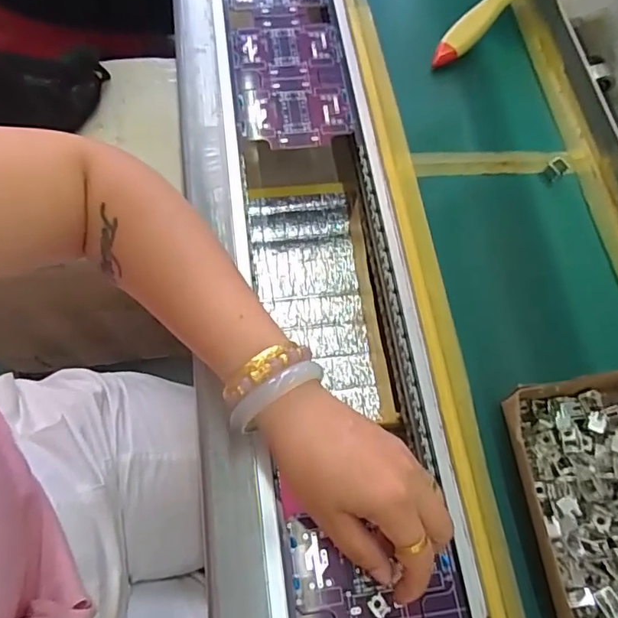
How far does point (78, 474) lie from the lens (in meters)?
0.428

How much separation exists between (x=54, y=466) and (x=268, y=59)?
0.416 m

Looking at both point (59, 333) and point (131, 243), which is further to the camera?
point (59, 333)

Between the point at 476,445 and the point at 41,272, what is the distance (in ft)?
2.013

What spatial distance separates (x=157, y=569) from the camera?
0.507 metres

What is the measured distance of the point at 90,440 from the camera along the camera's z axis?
473 mm

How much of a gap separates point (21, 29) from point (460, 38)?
88.6 centimetres

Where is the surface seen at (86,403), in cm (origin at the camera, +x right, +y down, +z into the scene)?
(-21.3, 9.0, 49.3)

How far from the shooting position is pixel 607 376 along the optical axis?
0.341m

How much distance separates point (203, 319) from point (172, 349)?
0.714 metres

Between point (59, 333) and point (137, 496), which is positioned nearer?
point (137, 496)

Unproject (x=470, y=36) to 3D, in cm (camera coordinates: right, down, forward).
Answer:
(14.9, -25.3, 49.8)

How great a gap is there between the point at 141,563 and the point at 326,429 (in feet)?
1.041

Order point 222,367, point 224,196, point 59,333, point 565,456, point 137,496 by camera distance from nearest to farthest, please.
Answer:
point 222,367 → point 565,456 → point 224,196 → point 137,496 → point 59,333

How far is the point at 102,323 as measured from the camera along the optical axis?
0.887 metres

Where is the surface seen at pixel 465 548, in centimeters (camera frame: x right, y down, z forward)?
(10.2, 15.7, 34.9)

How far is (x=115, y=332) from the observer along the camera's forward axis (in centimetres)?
91.3

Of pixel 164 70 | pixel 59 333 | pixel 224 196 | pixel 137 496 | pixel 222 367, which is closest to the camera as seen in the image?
pixel 222 367

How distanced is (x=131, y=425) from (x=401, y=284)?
0.973 feet

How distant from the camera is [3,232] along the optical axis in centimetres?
29.5

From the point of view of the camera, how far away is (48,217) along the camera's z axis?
31.1 centimetres

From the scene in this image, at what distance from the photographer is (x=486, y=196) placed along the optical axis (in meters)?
0.463
